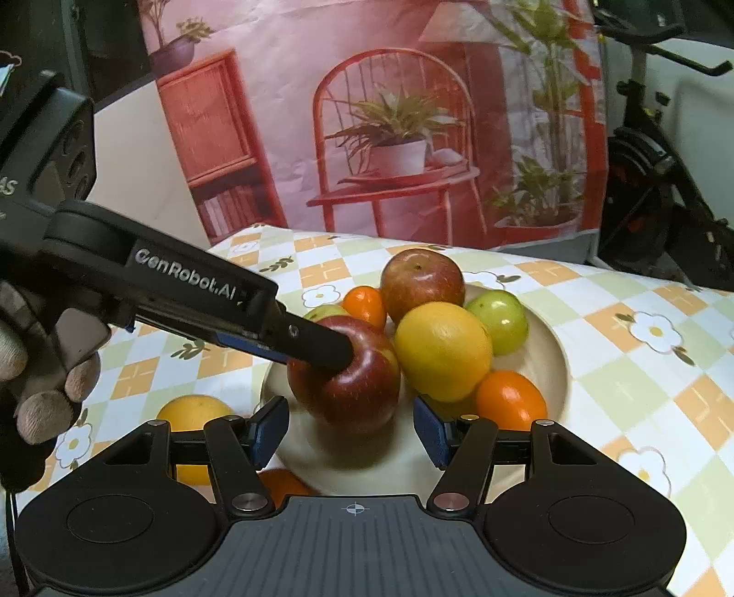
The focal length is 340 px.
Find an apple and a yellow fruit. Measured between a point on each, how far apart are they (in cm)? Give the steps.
Apple: pixel (419, 276), depth ≈ 23.0 cm
Yellow fruit: pixel (442, 345), depth ≈ 18.0 cm
Gap across the image ≈ 4.3 cm
Depth gap = 23.0 − 18.0 = 5.0 cm
Total distance = √(gap across the image² + depth gap²) = √(4.3² + 5.0²) = 6.6 cm
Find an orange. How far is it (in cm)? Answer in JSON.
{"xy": [508, 398], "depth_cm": 16.0}
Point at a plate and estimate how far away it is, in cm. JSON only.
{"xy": [386, 463], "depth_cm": 18.1}
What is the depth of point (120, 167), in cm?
91.1
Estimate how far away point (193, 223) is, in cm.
107.5
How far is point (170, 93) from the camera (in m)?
0.596
